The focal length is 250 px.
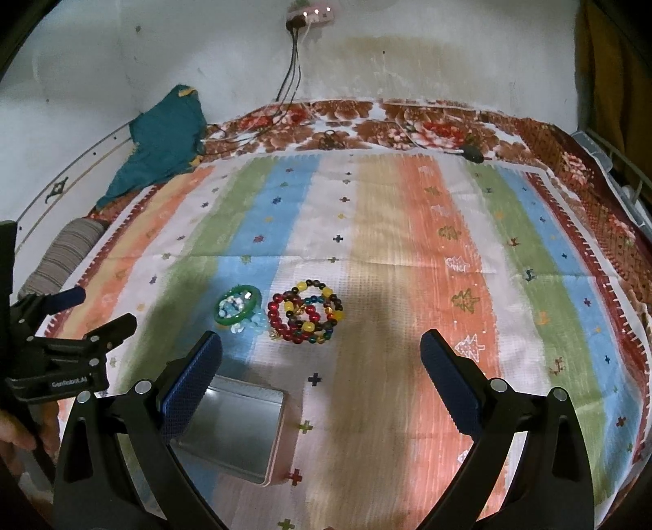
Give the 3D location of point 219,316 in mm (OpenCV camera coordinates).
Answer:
(-149, 71, 327)

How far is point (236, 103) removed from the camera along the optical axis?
2.758 ft

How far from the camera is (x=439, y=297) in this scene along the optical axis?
0.307m

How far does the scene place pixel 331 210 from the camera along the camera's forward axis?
1.496ft

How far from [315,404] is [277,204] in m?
0.383

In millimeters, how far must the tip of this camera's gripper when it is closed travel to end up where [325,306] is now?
190

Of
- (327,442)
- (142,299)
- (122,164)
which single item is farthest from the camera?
(122,164)

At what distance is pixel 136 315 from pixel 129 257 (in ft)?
0.641

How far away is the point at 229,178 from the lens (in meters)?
0.606

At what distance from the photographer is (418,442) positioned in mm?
194

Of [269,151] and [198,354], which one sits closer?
[198,354]

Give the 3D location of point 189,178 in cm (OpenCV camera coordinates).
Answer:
(-41.9, -27.1, 66.0)

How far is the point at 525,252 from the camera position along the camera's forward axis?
1.122 ft

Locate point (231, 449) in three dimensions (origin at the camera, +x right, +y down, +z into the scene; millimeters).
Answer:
(-101, 197, 202)

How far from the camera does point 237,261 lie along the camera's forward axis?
39.6 centimetres

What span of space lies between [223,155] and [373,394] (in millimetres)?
818

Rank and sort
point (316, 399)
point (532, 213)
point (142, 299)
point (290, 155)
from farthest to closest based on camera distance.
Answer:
point (290, 155) > point (532, 213) > point (142, 299) > point (316, 399)

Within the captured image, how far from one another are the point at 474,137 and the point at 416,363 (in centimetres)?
72.0

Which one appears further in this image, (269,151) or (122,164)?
(122,164)

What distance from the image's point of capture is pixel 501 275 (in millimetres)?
317

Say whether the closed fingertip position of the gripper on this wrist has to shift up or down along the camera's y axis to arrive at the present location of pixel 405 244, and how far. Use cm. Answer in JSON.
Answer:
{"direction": "up", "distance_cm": 7.0}

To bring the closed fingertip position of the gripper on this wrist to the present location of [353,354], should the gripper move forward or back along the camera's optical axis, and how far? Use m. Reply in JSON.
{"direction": "forward", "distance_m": 0.144}

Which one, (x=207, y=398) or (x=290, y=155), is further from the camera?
(x=290, y=155)

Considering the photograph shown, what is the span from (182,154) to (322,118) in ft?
1.710

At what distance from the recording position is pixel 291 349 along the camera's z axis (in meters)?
0.286

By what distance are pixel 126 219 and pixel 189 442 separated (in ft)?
2.213

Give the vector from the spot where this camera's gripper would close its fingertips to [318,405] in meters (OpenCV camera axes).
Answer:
(-0.008, 0.111, 0.108)
